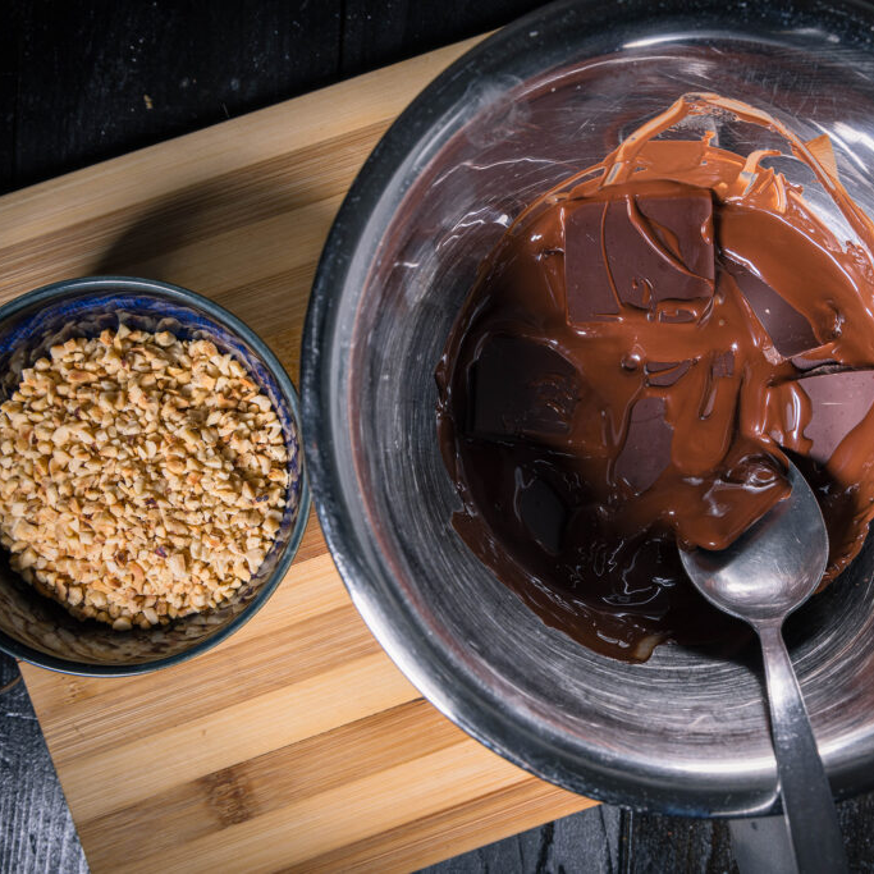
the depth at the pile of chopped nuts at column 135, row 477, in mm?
357 mm.
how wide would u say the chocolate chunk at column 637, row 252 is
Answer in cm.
4.3 cm wide.
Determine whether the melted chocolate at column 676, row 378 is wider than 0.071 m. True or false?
true
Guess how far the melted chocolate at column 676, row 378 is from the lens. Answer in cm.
31.2 cm from the camera.
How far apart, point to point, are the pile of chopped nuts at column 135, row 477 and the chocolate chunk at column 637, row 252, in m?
That's roughly 0.175 m.
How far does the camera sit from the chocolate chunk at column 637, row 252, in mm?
It's 308 mm away.
